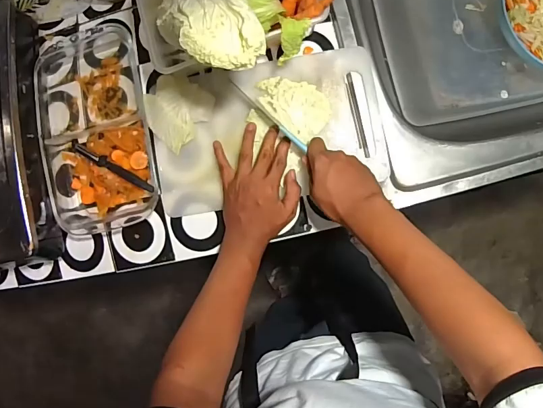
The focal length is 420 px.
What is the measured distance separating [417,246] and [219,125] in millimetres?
320

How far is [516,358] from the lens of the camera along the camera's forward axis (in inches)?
10.94

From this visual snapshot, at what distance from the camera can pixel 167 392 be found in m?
0.351

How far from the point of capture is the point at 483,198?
1421 mm

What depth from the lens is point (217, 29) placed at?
0.403m

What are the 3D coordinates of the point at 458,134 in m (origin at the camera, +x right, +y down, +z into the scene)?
(0.319, -0.116, 0.652)

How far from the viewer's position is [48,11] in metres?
0.588

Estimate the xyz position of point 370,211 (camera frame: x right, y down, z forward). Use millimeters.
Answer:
(111, 9, 459)

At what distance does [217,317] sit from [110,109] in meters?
0.344

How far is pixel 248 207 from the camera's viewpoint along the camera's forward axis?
54.0 cm

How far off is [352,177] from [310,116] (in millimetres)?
129

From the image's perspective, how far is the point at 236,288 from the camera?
0.496 meters

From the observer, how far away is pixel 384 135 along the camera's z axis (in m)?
0.576

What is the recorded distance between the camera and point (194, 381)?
1.200 ft

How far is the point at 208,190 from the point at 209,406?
31.4cm

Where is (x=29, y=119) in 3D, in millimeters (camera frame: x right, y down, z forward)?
(-370, -118, 542)
